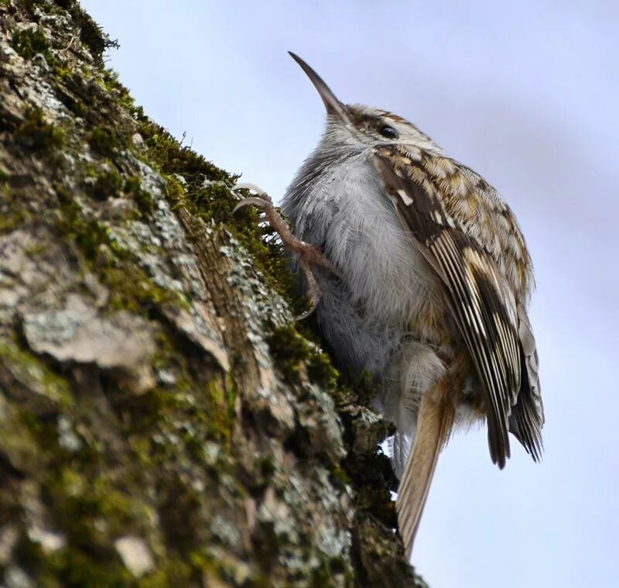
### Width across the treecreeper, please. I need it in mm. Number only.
40

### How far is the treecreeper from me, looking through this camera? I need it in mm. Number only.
218

